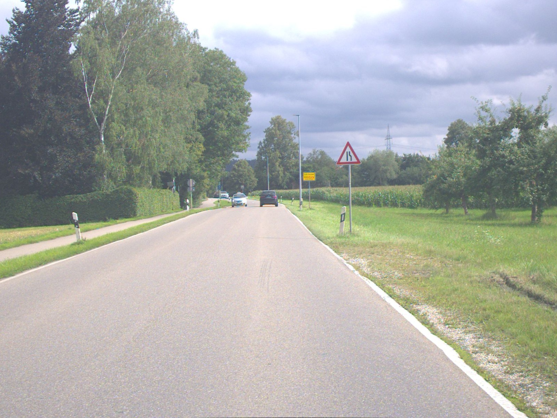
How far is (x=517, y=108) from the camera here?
61247 mm

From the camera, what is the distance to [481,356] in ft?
36.7

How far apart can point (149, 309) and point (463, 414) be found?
7381 mm

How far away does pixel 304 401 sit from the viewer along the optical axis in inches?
334

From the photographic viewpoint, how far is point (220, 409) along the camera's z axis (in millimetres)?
8373

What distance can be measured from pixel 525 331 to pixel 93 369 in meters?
5.09

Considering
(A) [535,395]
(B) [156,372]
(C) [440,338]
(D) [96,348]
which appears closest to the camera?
(A) [535,395]

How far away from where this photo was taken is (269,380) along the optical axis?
9535 millimetres

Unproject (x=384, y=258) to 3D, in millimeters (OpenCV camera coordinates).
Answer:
(2244, 1054, 25323)

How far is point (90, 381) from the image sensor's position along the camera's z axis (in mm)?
9496

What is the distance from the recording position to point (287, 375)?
9768 mm

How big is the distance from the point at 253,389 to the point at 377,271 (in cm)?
1307

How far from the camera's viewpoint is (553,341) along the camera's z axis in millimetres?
11939

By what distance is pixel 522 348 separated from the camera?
38.0ft

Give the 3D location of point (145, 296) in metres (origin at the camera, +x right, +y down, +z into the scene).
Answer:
(-1.87, 1.22, 16.75)

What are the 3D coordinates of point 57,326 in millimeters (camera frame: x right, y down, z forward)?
(-2462, 1301, 13315)

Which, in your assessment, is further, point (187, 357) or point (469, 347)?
point (469, 347)

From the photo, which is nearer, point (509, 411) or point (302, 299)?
point (509, 411)

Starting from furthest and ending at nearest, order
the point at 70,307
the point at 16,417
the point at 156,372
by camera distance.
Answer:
the point at 70,307
the point at 156,372
the point at 16,417

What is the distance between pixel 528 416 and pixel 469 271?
1300 cm

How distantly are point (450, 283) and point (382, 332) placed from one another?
7020 millimetres

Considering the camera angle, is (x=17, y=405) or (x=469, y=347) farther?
(x=469, y=347)

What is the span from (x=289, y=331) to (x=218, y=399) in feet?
13.4
